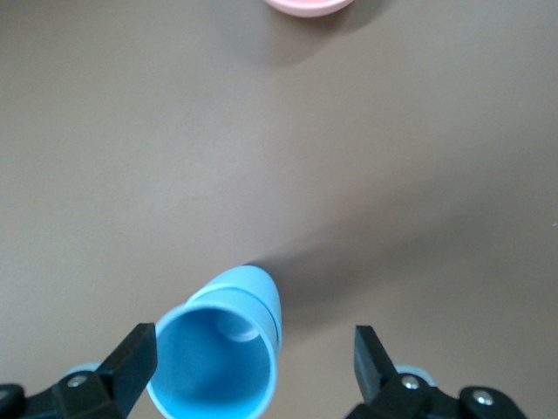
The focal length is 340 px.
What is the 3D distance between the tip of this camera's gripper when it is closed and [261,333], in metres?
0.04

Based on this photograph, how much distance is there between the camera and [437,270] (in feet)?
1.10

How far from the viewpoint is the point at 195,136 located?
0.34 meters

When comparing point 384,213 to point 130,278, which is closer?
point 384,213

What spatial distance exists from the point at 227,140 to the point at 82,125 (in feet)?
0.51

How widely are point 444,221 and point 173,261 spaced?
0.28 m

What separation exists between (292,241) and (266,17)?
0.721 feet

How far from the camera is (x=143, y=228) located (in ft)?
1.16

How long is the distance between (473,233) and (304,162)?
181mm

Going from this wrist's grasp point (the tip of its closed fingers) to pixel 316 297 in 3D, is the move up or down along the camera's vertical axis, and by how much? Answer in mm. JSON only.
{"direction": "down", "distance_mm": 29}

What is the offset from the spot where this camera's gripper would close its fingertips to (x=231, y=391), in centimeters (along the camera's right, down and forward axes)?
(-2.3, 6.1, 6.1)

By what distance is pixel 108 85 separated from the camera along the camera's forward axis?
340 millimetres

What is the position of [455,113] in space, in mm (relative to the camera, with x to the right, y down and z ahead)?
(167, -93, 321)

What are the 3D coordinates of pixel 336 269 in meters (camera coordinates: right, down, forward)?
(0.057, 0.059, 0.343)

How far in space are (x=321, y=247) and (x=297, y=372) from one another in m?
0.14

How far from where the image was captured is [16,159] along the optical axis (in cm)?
35.4

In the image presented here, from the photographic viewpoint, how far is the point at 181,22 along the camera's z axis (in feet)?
1.08

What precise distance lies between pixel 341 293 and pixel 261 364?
0.12 m

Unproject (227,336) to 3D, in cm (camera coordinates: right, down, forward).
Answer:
(-4.9, 11.6, 31.0)

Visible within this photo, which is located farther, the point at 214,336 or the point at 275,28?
the point at 275,28

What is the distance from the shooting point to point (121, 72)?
0.34 meters

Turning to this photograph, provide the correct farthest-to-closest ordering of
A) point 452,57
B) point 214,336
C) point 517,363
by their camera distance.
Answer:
point 517,363 > point 452,57 > point 214,336

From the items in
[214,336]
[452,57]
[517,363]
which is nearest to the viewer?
[214,336]

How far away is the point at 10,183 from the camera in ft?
1.17

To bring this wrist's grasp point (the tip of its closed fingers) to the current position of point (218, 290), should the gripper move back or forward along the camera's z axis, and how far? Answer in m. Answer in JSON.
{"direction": "forward", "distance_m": 0.081}

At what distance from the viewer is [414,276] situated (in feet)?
1.11

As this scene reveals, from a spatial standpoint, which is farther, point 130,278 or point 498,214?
point 130,278
